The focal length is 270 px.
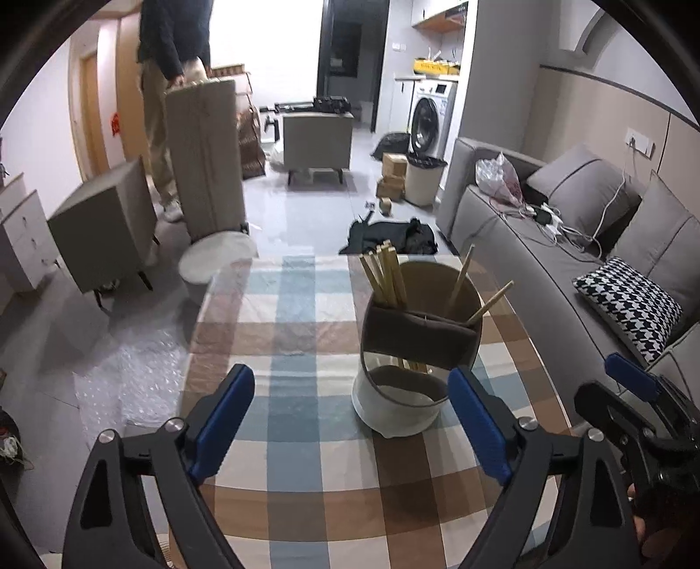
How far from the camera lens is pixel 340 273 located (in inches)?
19.88

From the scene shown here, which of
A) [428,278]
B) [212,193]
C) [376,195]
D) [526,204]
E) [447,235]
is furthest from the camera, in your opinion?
[376,195]

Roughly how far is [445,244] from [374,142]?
2.215m

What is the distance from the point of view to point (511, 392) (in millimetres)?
344

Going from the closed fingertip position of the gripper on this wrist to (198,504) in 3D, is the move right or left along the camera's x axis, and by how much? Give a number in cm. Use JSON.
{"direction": "left", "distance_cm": 3.5}

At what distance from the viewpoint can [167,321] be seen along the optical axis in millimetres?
788

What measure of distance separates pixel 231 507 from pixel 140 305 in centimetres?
94.7

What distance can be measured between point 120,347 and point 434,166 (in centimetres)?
170.3

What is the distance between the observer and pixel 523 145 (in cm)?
133.7

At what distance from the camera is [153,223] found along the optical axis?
3.206 ft

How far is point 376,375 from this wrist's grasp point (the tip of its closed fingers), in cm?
11.8

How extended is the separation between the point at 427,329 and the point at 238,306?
316 mm

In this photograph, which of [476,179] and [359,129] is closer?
[476,179]

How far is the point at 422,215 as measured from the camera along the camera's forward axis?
4.767ft

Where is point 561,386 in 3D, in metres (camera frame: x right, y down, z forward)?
(0.560, 0.234, 0.523)

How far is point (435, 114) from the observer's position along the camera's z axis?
57.72 inches

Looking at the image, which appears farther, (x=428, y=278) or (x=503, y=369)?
(x=503, y=369)

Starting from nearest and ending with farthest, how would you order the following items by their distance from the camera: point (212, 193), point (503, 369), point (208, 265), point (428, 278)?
point (428, 278)
point (503, 369)
point (208, 265)
point (212, 193)

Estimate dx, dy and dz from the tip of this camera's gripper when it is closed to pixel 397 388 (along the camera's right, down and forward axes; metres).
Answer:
(0.045, 0.049, 0.110)

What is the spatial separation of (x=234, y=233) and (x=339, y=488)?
0.862 metres

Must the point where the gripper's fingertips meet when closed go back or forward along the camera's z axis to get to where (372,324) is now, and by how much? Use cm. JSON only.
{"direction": "forward", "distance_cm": 11.8}

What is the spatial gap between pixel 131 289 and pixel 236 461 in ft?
3.437

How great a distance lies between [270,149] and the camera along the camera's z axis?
2096 mm

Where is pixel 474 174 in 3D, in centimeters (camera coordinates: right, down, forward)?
(52.6, -51.9, 96.0)

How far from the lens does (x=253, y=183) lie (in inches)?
65.65

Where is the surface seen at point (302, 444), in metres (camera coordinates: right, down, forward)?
(-0.056, 0.173, 0.283)

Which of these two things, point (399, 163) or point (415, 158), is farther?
point (399, 163)
